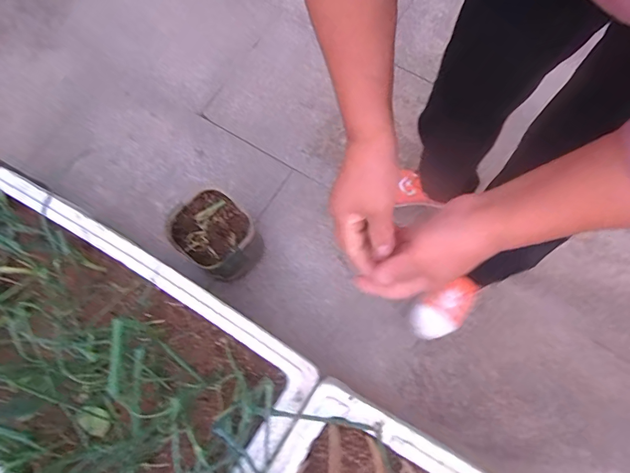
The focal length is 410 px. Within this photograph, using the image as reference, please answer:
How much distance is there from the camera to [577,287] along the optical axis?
0.931 metres

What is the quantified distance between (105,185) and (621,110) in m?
1.092

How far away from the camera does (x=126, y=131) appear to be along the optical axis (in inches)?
44.45

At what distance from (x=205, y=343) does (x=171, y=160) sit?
0.588 m

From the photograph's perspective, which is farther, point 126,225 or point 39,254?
point 126,225

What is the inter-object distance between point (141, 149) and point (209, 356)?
699 millimetres

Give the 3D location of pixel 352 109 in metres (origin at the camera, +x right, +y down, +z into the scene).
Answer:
(0.034, -0.114, 0.368)

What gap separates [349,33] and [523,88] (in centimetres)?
36.9

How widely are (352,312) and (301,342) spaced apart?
13.4cm

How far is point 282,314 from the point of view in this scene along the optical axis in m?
0.927

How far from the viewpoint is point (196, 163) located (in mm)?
1063

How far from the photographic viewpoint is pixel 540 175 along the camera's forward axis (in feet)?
1.096

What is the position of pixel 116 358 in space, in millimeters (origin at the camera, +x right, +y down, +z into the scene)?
(-249, 153, 509)

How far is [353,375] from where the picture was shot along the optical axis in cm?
88.6

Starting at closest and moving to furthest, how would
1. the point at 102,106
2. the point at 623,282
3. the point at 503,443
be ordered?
the point at 503,443 < the point at 623,282 < the point at 102,106

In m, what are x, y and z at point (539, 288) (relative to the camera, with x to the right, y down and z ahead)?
(0.517, 0.119, 0.938)

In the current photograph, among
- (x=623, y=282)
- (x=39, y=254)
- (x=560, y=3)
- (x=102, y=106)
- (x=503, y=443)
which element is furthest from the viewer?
(x=102, y=106)

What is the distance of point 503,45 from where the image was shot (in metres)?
0.565

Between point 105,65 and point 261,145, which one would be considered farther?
point 105,65

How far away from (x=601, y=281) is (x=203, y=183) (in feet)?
3.220

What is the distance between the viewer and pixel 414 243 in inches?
15.07

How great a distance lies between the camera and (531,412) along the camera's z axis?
0.858 meters

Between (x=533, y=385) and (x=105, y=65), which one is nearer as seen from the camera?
(x=533, y=385)
